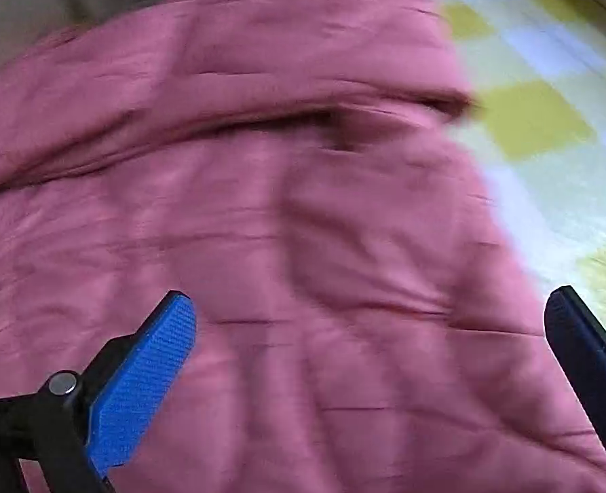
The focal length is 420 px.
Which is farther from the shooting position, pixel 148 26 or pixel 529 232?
pixel 148 26

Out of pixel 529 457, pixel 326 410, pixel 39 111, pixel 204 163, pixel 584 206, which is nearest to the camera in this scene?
pixel 529 457

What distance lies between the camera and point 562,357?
0.289ft

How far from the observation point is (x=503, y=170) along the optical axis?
16.2 centimetres

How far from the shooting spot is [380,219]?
139 millimetres

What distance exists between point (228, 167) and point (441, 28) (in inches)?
4.88

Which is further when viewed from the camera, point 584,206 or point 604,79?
point 604,79

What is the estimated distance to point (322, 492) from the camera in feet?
0.33

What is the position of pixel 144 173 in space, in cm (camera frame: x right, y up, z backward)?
(-7.1, 3.0, -17.7)

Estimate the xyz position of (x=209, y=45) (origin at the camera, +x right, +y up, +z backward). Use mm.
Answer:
(-56, 109, -213)

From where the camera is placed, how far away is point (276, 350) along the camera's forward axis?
0.13m

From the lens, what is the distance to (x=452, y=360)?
0.367ft

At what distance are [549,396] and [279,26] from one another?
208mm

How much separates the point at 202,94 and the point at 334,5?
86mm

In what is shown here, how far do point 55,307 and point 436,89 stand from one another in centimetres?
17.3

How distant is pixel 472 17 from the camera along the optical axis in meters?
0.24

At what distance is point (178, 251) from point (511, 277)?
0.375 ft

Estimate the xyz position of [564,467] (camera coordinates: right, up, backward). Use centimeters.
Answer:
(6.5, -6.4, -8.6)

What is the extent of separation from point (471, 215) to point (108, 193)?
0.15 meters

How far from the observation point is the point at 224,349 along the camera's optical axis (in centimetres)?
12.6

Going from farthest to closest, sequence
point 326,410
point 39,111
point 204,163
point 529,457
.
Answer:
1. point 39,111
2. point 204,163
3. point 326,410
4. point 529,457

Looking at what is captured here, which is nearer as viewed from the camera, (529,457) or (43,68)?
(529,457)

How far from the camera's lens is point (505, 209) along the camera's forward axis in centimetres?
15.0
